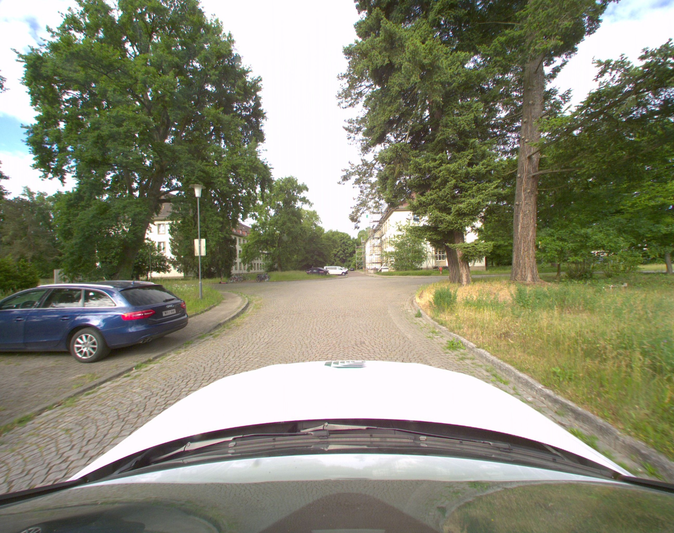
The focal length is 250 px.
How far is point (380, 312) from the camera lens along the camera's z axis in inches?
331

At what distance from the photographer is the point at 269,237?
52.2 meters

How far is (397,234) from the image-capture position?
40858mm

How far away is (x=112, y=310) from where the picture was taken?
472 centimetres

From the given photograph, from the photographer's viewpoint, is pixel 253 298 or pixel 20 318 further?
pixel 253 298

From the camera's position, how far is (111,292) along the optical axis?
4.87 metres

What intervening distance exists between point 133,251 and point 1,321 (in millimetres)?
19222

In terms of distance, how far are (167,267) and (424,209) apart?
42.4 m

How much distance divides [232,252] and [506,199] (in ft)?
123

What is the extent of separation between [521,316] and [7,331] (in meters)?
10.1

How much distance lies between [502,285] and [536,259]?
2649mm

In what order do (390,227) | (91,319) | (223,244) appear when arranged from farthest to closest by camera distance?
(390,227) → (223,244) → (91,319)

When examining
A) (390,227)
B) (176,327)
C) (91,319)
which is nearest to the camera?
(91,319)

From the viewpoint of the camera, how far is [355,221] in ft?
57.6

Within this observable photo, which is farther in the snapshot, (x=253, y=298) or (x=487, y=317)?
(x=253, y=298)

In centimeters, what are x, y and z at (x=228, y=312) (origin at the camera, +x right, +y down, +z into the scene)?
(-413, 173, 924)

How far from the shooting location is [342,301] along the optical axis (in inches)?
442

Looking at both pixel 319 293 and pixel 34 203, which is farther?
pixel 34 203

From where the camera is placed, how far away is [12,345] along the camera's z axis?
15.5 ft

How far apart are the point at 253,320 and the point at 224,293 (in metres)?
11.7

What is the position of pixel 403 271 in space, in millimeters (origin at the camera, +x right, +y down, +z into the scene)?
(9437, 972, 38242)

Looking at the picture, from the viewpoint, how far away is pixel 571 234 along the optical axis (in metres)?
10.8

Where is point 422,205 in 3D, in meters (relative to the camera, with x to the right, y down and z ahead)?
(3.87, -2.79, 12.07)
